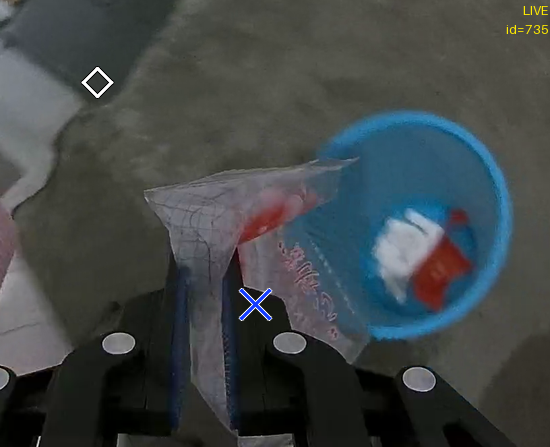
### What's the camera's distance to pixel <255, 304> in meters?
About 0.10 m.

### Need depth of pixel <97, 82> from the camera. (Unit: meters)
About 1.02 m.

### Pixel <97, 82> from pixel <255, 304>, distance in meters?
About 1.12 m.

